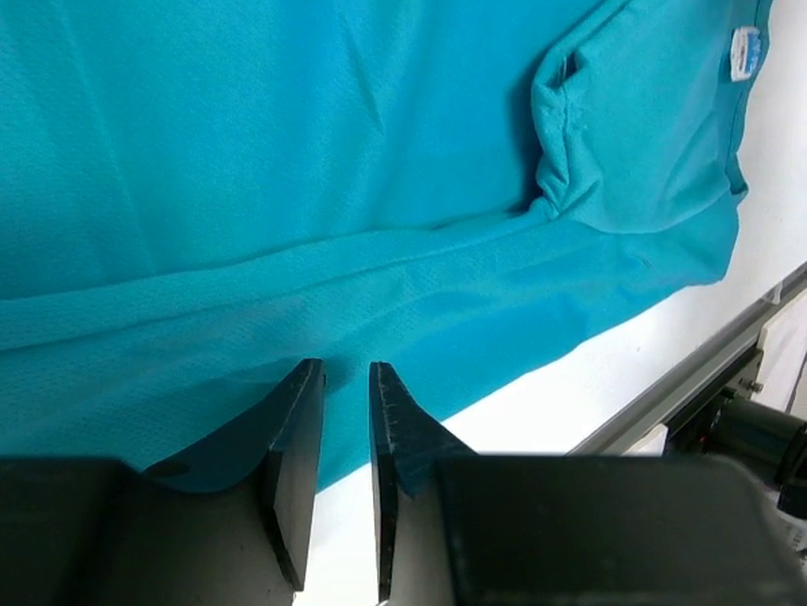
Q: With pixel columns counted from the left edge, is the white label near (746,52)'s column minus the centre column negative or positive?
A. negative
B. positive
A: B
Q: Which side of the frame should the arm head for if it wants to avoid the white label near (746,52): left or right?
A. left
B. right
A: A
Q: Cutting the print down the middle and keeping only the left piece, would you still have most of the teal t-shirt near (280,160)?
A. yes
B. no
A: A
